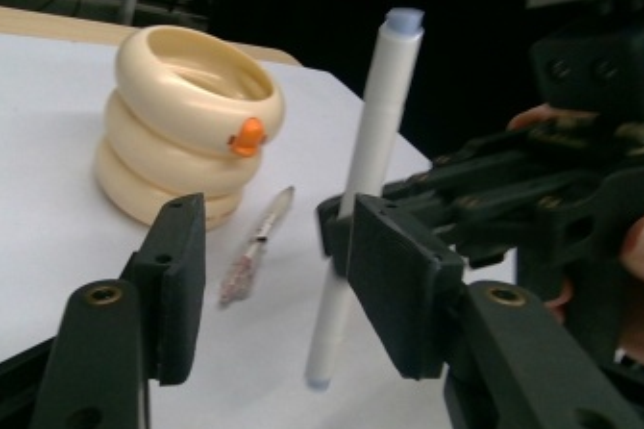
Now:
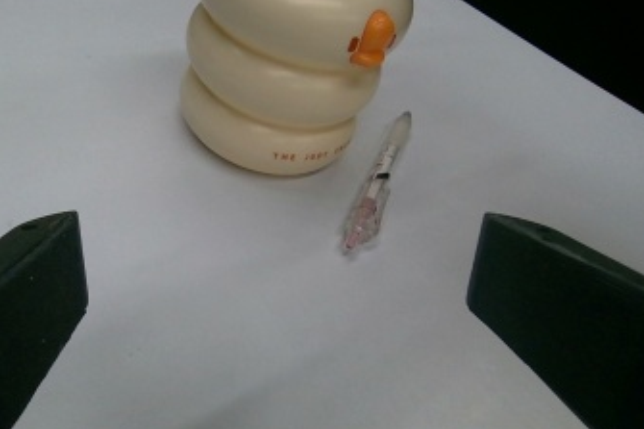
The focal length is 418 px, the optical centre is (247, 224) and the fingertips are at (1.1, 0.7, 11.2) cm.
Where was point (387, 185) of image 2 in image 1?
[263, 247]
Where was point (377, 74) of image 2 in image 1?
[259, 157]
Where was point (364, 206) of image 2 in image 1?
[241, 264]
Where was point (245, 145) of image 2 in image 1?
[146, 204]
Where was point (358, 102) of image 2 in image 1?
[241, 180]
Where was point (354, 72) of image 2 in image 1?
[235, 158]
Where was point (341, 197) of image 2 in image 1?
[224, 253]
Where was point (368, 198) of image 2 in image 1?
[245, 257]
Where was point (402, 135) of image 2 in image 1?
[283, 206]
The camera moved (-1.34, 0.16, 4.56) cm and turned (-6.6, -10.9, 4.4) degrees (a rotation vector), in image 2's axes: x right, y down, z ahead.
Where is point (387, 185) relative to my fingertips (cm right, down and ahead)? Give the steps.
Match in image 1: (263, 247)
Lens distortion: small
Corrected for the turn = (263, 247) rotated by (6.6, 10.9, -4.4) degrees = (344, 194)
Disparity in x = 344 - 387 = -43 px
Pixels from centre = 344 - 247 = 97 px
Depth = (focal length * move right - pixels from centre * move ahead) / disparity = (418 * (-1.34) - 97 * 4.56) / (-43) = (-560.12 - 442.32) / (-43) = -1002.44 / (-43) = 23.3 cm
Right of the camera = (x - centre x) * depth / focal length = (387 - 247) * 23.3 / 418 = 7.8 cm
Down from the camera = (y - centre y) * depth / focal length = (185 - 224) * 23.3 / 418 = -2.2 cm
From the fingertips = (right, down, depth) - fingertips = (7.8, -2.2, 23.3) - (1.1, 0.7, 11.2) = (6.7, -2.9, 12.1) cm
Would the fingertips close on that exact spot? no
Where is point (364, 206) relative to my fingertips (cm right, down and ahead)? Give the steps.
Match in image 1: (241, 264)
Lens distortion: small
Corrected for the turn = (241, 264) rotated by (6.6, 10.9, -4.4) degrees = (322, 213)
Disparity in x = 322 - 364 = -42 px
Pixels from centre = 322 - 247 = 75 px
Depth = (focal length * move right - pixels from centre * move ahead) / disparity = (418 * (-1.34) - 75 * 4.56) / (-42) = (-560.12 - 342) / (-42) = -902.12 / (-42) = 21.5 cm
Right of the camera = (x - centre x) * depth / focal length = (364 - 247) * 21.5 / 418 = 6.0 cm
Down from the camera = (y - centre y) * depth / focal length = (206 - 224) * 21.5 / 418 = -0.9 cm
From the fingertips = (right, down, depth) - fingertips = (6.0, -0.9, 21.5) - (1.1, 0.7, 11.2) = (4.9, -1.6, 10.3) cm
Would the fingertips close on that exact spot? no
